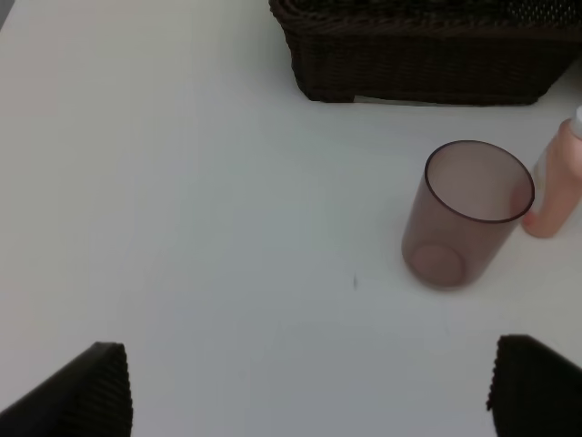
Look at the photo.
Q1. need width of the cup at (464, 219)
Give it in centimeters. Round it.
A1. 7

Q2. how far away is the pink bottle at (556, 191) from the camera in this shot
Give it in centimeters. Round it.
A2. 43

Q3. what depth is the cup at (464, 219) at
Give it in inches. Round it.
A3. 14

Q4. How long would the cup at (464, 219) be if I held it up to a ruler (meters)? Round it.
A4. 0.11

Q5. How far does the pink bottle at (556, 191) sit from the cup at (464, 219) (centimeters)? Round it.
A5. 12

